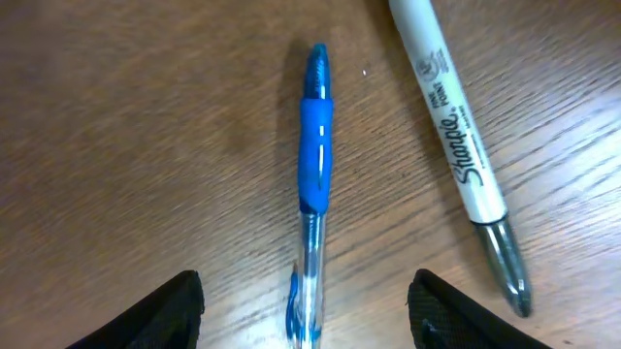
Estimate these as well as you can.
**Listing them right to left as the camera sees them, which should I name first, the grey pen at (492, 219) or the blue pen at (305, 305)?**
The grey pen.

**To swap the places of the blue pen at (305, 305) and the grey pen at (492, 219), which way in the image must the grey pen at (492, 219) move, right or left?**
Left.

